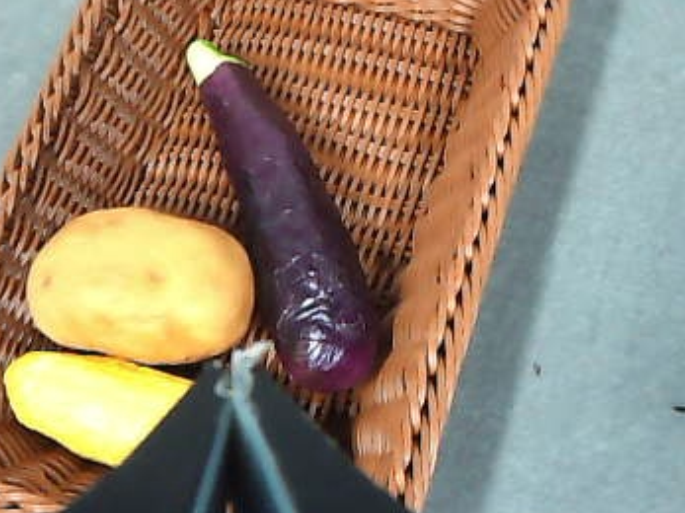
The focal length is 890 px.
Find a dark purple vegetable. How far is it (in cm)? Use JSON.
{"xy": [318, 312], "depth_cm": 32.4}
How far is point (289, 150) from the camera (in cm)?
35.5
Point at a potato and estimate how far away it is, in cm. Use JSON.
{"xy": [135, 283], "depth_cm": 32.4}
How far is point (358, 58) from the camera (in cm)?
41.1
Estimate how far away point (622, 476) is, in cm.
33.6
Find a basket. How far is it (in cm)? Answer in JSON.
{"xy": [393, 6], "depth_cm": 41.2}
